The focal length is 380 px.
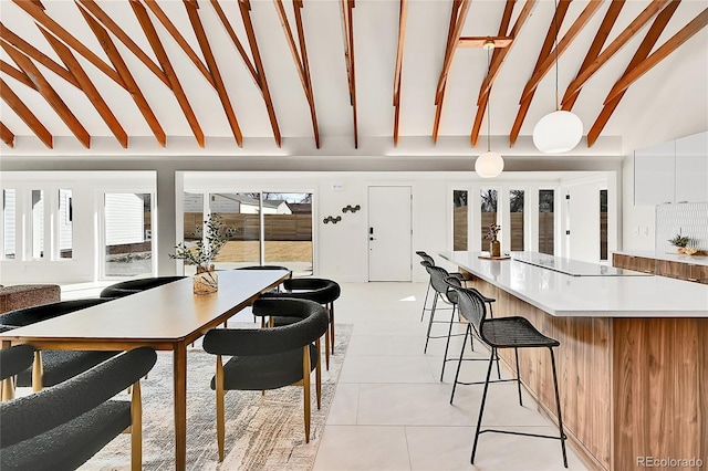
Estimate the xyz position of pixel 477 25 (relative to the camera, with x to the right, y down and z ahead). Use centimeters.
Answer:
(151, -257, 466)

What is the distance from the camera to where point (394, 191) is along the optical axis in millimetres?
8336

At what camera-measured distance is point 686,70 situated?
463cm

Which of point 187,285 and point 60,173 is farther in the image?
point 60,173

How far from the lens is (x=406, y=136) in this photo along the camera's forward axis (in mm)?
6172

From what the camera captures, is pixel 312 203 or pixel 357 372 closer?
pixel 357 372

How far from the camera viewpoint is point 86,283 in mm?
8016

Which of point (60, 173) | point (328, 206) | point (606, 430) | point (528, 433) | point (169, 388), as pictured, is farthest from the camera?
point (328, 206)

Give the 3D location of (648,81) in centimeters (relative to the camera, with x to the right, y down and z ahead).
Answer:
(395, -207, 509)

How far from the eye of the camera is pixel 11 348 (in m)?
1.63

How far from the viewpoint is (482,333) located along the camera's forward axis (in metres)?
2.00

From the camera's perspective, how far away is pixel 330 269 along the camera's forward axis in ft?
27.4

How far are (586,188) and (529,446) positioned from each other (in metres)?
7.21

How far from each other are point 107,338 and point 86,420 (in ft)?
1.08

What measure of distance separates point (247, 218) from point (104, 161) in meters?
2.92

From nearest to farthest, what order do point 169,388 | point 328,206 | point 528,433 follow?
point 528,433 < point 169,388 < point 328,206

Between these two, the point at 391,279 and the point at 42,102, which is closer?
the point at 42,102

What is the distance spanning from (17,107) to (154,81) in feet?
6.85

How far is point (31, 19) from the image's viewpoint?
186 inches

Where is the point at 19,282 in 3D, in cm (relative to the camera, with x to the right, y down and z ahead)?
(-718, 101, 816)

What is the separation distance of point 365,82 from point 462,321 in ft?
11.3

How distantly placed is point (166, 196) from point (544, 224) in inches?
302

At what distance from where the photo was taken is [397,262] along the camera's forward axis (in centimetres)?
840
